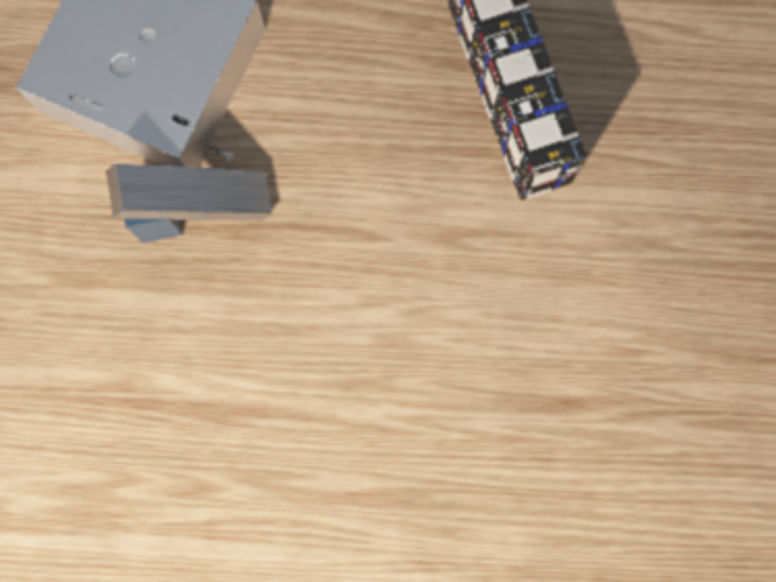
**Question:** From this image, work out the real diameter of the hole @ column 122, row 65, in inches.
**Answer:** ~1 inch

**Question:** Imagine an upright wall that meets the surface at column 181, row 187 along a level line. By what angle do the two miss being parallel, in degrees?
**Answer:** ~50°

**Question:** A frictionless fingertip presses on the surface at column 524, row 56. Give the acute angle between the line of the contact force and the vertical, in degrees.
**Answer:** ~0°

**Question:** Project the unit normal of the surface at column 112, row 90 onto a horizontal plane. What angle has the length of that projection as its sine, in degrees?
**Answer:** ~0°

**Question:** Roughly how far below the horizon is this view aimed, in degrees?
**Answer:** ~79°

